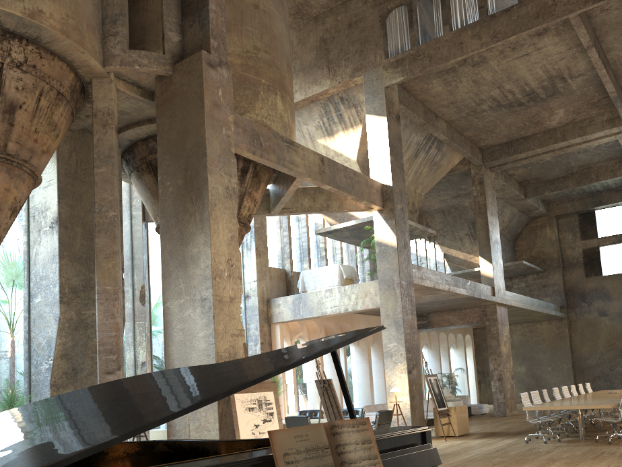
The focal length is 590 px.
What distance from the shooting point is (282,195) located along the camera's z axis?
1362 cm

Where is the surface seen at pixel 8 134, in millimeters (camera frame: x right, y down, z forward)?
(-4204, -1351, 8552)

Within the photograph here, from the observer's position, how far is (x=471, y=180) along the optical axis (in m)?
23.0

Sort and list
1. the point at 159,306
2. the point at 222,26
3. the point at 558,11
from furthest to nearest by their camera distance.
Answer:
the point at 159,306, the point at 558,11, the point at 222,26

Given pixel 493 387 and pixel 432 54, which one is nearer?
pixel 432 54

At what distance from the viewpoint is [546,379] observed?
27201 millimetres

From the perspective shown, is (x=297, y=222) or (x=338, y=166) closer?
(x=338, y=166)

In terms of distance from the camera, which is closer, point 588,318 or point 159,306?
point 588,318

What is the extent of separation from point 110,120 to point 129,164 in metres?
2.92

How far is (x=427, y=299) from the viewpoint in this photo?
1801cm

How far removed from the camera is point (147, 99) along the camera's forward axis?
10231 millimetres

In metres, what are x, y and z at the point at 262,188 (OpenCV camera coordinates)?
(-1.02, -0.93, 12.82)

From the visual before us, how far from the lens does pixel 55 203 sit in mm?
10727

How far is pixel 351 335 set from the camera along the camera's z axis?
6.07 ft

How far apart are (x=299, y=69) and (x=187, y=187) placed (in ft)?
30.8

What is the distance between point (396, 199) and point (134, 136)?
6.49m

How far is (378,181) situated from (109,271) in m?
8.12

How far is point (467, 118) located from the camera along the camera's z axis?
1903 cm

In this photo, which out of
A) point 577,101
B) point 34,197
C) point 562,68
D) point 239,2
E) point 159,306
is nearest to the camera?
point 34,197

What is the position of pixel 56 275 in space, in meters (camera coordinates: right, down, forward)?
(-4.46, 0.74, 10.40)

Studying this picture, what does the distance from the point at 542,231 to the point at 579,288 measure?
324 cm

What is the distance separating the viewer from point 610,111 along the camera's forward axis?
19.1 meters

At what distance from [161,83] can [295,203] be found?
5.72 m
